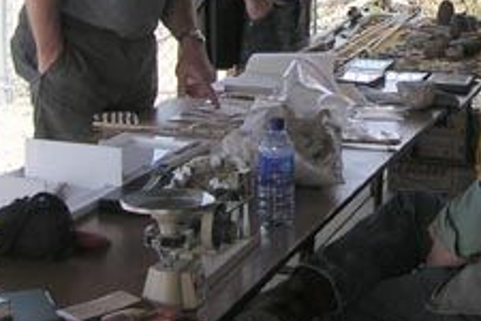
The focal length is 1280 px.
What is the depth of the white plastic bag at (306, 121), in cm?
321.3
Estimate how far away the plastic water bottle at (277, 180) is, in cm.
282.8
